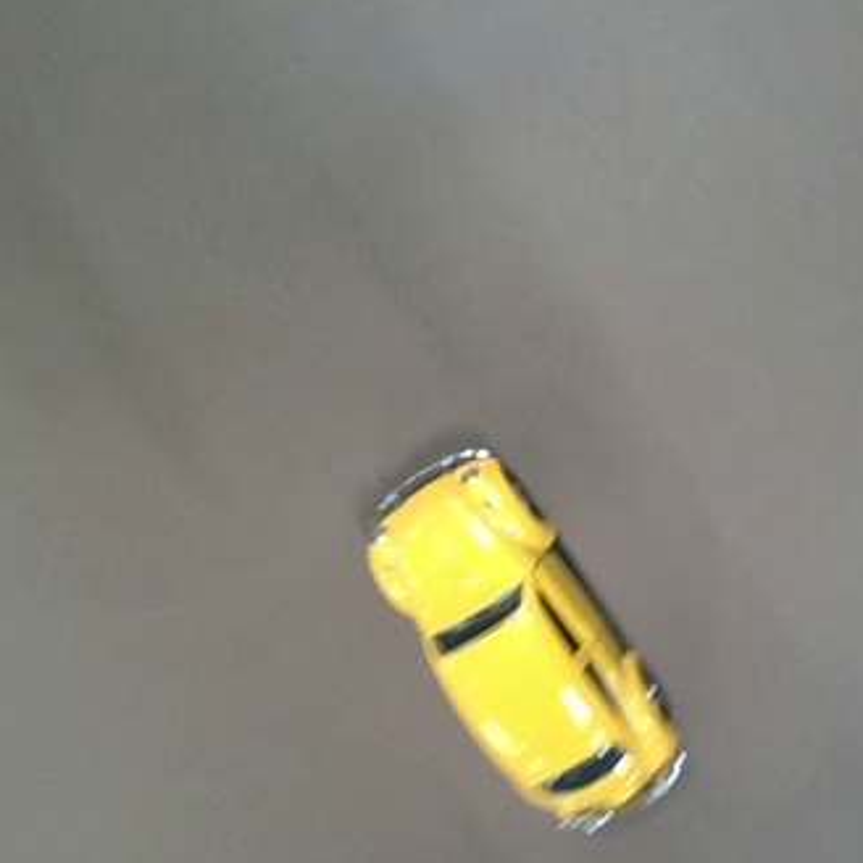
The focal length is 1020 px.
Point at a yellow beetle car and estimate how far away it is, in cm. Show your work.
Pixel: (545, 682)
Opposite edges: (448, 695), (594, 597)
Size in pixels = sqrt((594 - 448)^2 + (695 - 597)^2) = 176 px
True size: about 4.8 cm
Distance from the camera = focal length * true size / size in pixels = 1020 * 4.8 / 176 = 27.8 cm
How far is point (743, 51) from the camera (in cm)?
25.5
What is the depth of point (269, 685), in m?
0.314
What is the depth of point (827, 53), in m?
0.253
